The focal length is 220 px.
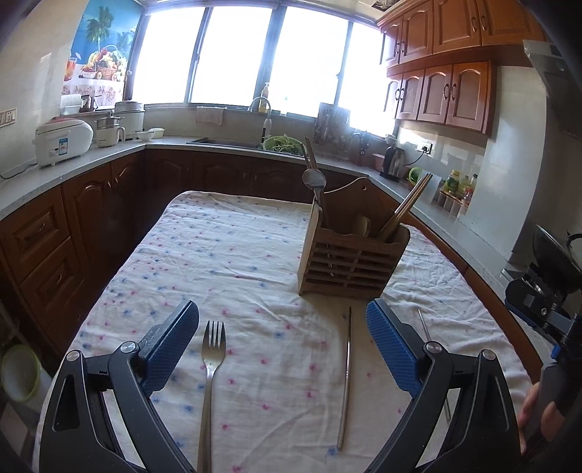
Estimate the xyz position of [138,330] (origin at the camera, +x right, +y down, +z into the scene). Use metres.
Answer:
(-0.174, 0.112, 0.219)

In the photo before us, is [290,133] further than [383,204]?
Yes

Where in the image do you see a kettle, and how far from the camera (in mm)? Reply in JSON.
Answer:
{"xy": [393, 163], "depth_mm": 1299}

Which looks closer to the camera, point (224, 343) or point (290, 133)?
point (224, 343)

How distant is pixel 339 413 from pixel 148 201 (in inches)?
60.33

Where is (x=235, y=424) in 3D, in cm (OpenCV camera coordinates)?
(-4.2, 17.5, 15.6)

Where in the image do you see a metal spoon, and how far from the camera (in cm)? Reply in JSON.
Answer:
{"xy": [314, 179], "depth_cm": 29.9}

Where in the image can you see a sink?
[226,142]

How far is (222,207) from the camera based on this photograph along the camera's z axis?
1.864 ft

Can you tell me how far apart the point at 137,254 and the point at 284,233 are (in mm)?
314

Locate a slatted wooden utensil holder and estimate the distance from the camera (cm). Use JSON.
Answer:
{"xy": [353, 254], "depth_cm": 30.5}

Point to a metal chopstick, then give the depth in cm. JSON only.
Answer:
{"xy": [348, 364], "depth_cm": 23.7}

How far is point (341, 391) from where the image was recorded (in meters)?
0.204

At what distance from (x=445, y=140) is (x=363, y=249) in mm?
1529

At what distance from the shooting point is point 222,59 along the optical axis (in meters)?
1.479

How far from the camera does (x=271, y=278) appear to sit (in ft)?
1.196

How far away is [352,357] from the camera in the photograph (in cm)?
24.8

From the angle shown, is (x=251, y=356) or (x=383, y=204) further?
(x=383, y=204)

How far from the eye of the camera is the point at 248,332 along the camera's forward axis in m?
0.262

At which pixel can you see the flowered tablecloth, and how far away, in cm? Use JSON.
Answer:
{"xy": [226, 254], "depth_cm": 39.5}

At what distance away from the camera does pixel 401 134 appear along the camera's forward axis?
5.781 feet

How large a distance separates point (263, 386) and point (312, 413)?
6.0 cm

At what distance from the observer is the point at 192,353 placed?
0.216m
